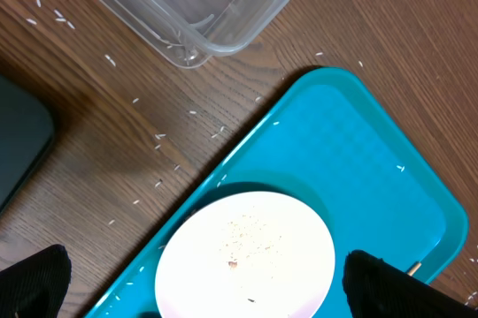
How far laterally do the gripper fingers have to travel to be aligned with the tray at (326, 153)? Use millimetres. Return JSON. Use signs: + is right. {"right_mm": 121}
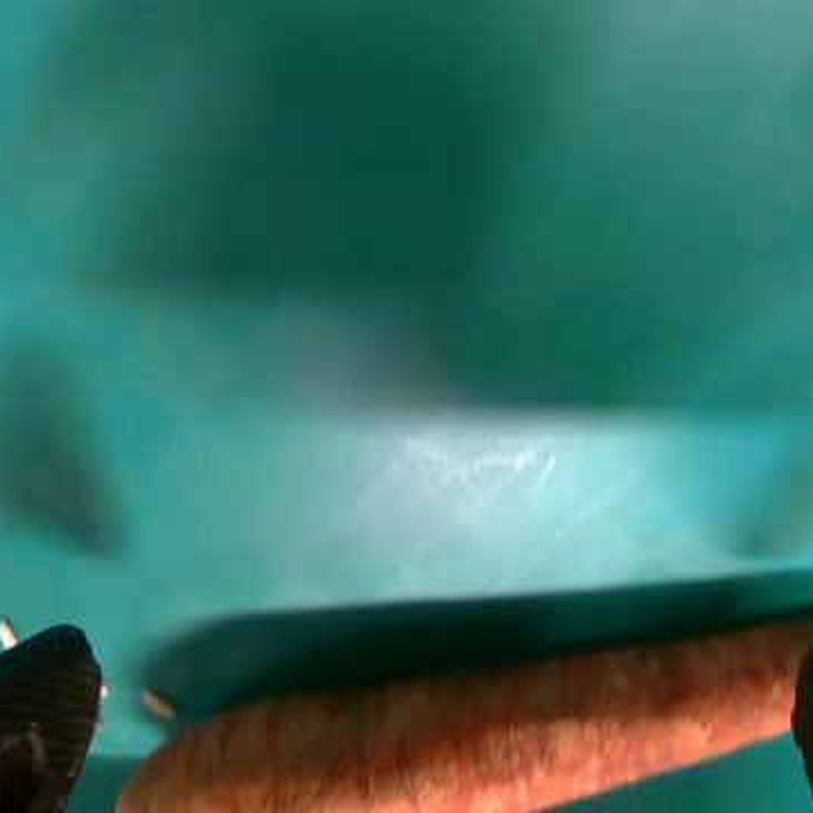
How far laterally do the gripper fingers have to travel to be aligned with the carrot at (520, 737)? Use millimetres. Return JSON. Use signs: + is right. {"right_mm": 11}
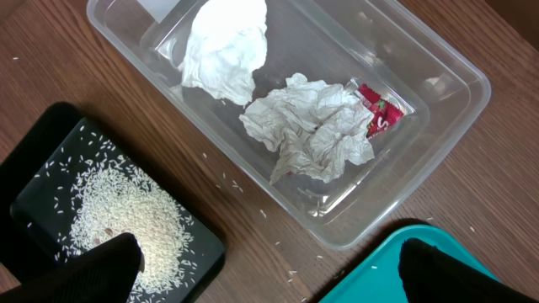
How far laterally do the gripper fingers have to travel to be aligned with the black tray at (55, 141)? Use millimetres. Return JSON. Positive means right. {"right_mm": -271}
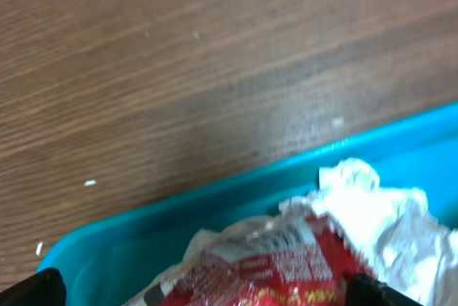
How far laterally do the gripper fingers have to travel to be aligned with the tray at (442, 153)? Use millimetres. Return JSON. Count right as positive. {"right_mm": 109}
